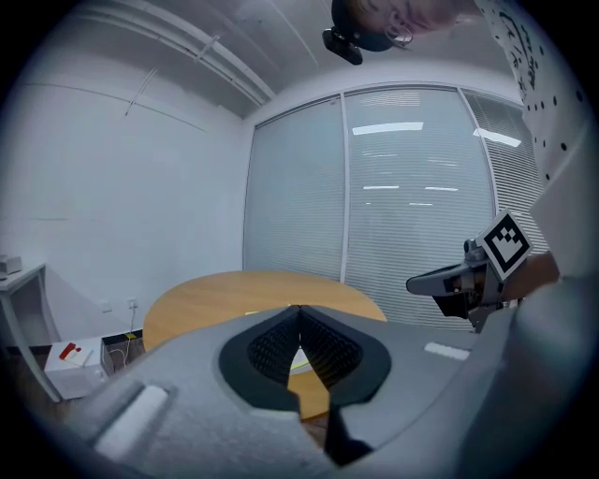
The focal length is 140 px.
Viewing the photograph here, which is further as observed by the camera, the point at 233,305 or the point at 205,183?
the point at 205,183

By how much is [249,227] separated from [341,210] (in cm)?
98.3

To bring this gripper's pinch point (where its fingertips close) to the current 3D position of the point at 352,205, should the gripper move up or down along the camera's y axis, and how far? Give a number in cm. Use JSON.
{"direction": "up", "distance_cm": 28.6}

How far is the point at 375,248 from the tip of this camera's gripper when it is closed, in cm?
93.6

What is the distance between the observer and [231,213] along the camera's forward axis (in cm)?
159.5

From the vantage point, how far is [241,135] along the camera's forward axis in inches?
65.79

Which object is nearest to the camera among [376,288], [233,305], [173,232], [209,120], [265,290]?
[233,305]

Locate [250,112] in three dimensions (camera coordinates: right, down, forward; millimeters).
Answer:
(-743, -1871, 1647)

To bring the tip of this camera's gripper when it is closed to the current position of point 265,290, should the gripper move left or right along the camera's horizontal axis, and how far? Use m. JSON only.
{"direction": "left", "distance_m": 0.191}

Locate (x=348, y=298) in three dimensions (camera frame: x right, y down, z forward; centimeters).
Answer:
(24.4, 31.1, 65.6)

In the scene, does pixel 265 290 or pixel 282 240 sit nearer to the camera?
pixel 265 290

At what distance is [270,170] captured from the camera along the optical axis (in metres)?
1.39

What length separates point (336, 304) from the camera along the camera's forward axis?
0.59m

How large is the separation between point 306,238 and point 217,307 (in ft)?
2.71

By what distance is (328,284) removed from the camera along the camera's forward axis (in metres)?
0.86

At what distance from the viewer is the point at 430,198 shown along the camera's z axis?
2.363ft

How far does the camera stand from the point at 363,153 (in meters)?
0.94

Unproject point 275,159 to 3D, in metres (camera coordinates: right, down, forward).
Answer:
(-0.254, -0.815, 1.359)

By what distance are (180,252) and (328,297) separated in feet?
4.59

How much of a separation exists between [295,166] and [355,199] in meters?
0.65

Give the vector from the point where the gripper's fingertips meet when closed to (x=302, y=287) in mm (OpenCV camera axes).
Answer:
(8, 239, 678)

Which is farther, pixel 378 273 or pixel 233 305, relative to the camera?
pixel 378 273

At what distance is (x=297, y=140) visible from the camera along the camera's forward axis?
1.25 m

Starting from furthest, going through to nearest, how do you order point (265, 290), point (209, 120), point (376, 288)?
point (209, 120)
point (376, 288)
point (265, 290)

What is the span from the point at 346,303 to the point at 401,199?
0.76 m

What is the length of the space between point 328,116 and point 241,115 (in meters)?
1.46

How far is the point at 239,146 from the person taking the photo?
166.9 cm
